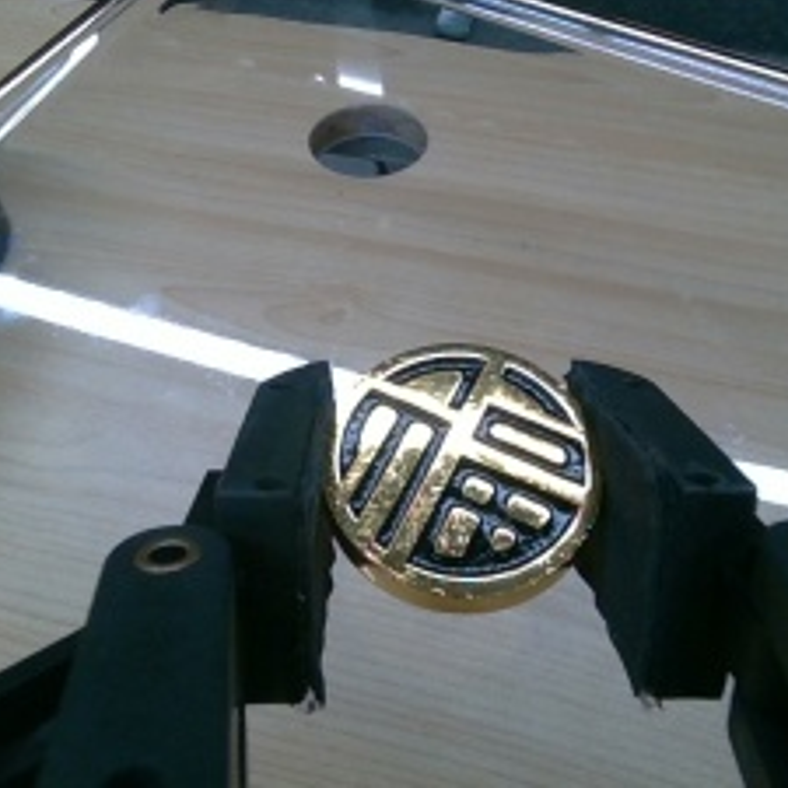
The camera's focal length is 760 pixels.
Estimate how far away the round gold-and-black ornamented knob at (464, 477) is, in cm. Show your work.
True size: about 3.3 cm
Endpoints: (464, 344), (464, 611)
Size in pixels = 611 - 344 = 267 px
Depth = focal length * true size / size in pixels = 760 * 3.3 / 267 = 9.4 cm
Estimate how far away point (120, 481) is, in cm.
22.5
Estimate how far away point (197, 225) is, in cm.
29.3
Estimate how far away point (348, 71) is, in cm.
35.5
